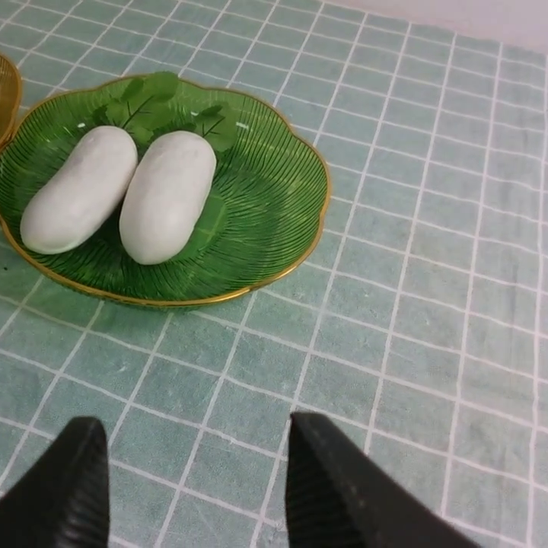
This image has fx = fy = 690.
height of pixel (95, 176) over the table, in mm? It's 52 millimetres up.
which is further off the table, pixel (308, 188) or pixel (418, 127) Pixel (308, 188) is higher.
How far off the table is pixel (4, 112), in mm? It's 30 millimetres up.
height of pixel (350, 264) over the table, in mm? Its height is 0 millimetres.
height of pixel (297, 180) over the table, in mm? It's 19 millimetres up.
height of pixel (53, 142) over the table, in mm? Its height is 16 millimetres.
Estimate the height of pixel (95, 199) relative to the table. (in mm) Its height is 45 millimetres.
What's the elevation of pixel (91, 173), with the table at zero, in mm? Its height is 53 millimetres.
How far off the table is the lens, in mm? It's 375 millimetres up.
